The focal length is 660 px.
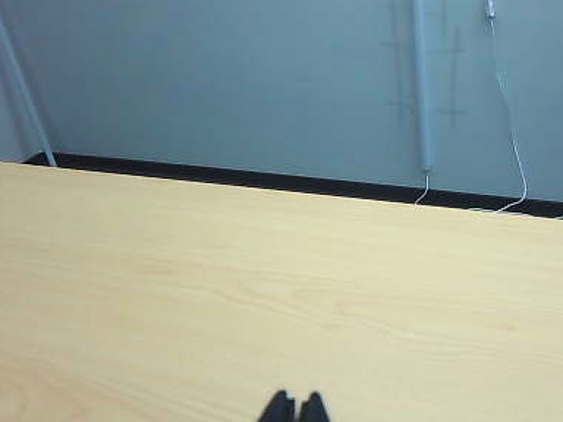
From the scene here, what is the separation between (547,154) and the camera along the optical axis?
1.908m

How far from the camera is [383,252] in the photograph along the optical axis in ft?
2.440

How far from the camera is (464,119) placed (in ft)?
6.396

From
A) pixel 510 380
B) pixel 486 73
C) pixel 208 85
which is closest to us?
pixel 510 380

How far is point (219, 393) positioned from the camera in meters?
0.602

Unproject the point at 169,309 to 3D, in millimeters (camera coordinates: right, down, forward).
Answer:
(-113, 101, 715)

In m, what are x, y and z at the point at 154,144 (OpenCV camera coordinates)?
(-0.430, -0.230, 2.340)

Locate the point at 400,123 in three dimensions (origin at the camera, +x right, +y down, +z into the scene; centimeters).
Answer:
(36.4, -26.7, 200.4)

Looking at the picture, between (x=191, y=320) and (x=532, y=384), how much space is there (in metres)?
0.334

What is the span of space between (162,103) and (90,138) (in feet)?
1.138

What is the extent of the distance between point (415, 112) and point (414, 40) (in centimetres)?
22.6

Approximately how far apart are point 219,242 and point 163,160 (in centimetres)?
160.8

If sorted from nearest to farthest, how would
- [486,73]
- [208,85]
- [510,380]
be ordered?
[510,380] → [486,73] → [208,85]

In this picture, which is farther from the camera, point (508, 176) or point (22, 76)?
point (22, 76)

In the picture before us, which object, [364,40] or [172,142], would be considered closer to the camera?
[364,40]

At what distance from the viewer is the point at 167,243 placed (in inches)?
32.39

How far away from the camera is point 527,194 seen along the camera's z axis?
2.001 meters

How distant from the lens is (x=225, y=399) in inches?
23.39

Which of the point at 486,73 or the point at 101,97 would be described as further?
the point at 101,97

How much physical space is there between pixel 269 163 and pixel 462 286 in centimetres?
159.7

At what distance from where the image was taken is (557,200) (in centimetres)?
196.3

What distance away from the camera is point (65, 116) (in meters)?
2.393

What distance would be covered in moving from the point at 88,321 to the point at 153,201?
0.238 meters
